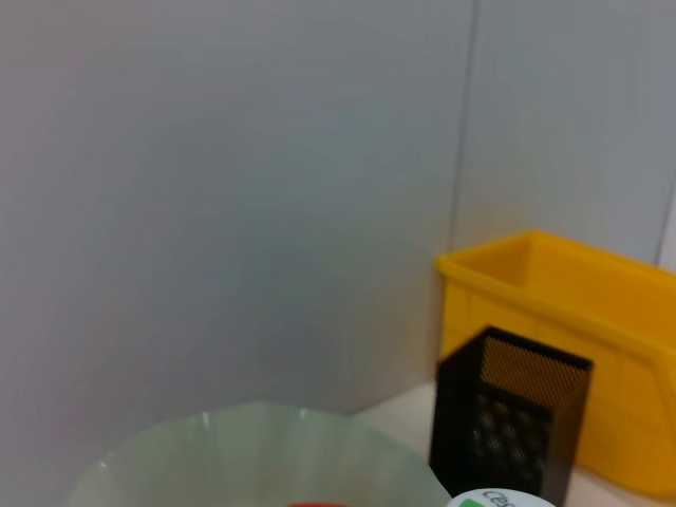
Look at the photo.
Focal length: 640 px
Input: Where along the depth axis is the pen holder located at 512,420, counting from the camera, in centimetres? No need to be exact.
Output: Its depth is about 36cm.
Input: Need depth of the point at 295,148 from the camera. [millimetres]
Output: Around 394mm.
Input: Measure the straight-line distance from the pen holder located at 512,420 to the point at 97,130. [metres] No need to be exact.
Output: Around 0.27m, point to point.
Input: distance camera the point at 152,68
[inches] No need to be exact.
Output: 13in, roughly.
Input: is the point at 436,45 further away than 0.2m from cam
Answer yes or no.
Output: yes
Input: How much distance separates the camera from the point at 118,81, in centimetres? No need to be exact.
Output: I'd say 31cm.
